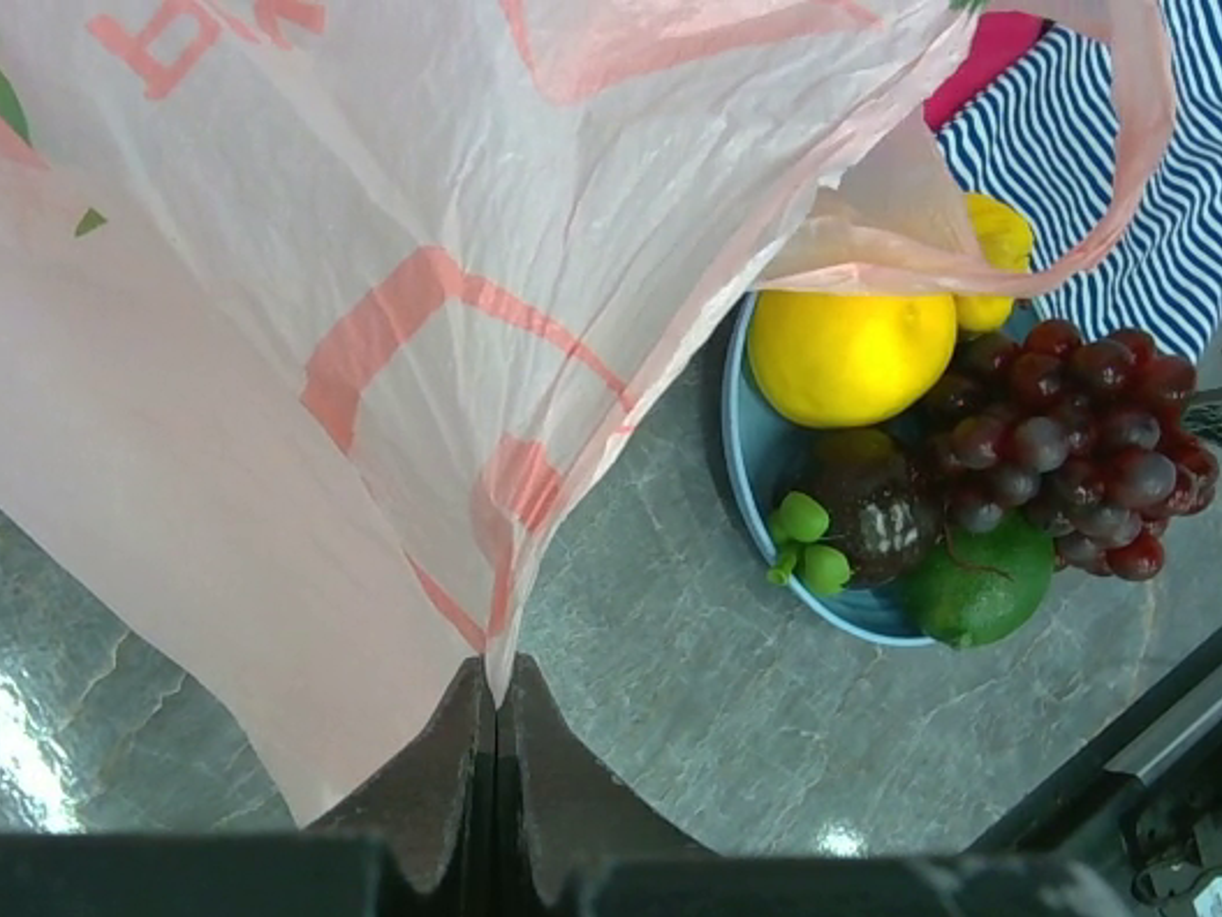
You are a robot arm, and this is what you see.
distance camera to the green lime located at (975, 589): 37 centimetres
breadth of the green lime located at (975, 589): 6 centimetres
